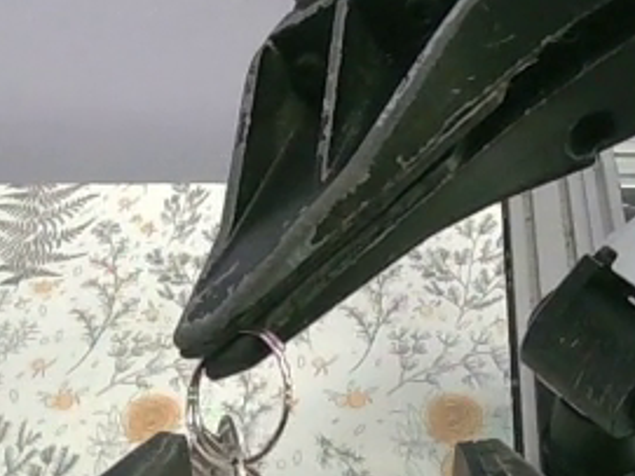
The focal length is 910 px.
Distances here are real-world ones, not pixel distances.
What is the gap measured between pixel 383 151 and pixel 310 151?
3.1 centimetres

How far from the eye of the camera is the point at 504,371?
2.019 ft

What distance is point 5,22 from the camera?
76.2cm

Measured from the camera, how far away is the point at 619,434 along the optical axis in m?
0.462

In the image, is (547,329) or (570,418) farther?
(570,418)

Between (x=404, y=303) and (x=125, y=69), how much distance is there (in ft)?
1.026

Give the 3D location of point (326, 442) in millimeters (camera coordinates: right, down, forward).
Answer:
(6, 133, 585)

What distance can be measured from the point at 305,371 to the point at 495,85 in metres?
0.486

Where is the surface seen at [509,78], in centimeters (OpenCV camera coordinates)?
(3.3, -2.7, 16.0)

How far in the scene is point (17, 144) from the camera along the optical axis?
0.844m

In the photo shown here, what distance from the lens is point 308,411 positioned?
60.4 centimetres

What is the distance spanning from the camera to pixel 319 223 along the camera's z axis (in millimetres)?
155

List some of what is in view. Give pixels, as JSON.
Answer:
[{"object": "top ring", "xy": [240, 397]}]

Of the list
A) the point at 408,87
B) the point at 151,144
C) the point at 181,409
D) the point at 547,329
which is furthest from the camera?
the point at 151,144

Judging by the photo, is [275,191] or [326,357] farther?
[326,357]

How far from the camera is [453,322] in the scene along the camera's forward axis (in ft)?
2.138

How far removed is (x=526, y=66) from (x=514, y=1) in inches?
0.50

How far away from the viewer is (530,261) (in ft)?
2.262
